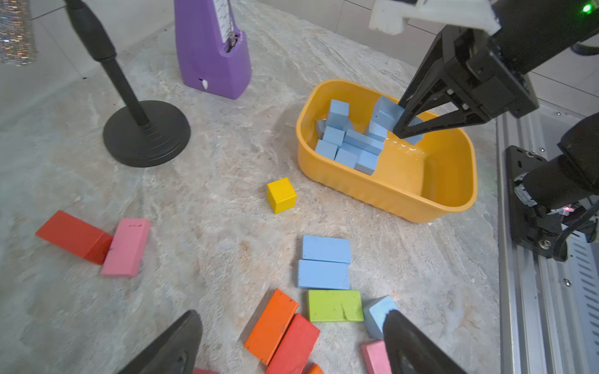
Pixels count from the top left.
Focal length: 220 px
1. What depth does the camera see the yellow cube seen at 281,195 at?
roughly 10.4 in
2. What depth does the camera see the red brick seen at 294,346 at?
roughly 8.0 in
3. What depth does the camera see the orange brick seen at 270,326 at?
roughly 8.2 in
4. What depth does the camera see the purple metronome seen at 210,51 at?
roughly 12.4 in
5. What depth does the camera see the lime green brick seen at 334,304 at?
roughly 9.0 in
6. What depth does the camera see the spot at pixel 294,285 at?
roughly 9.6 in
